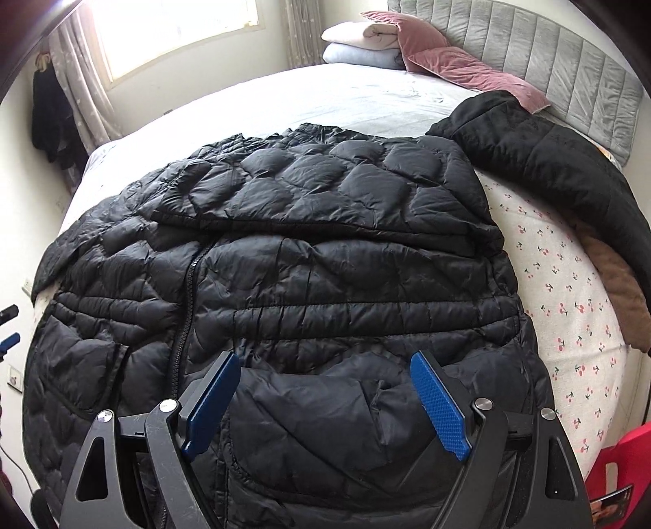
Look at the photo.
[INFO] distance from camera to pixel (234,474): 11.6 centimetres
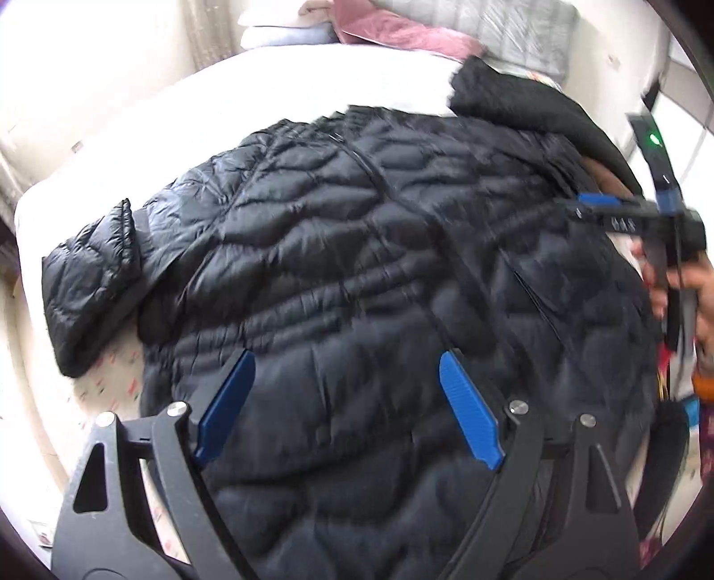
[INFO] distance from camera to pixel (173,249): 23.5 centimetres
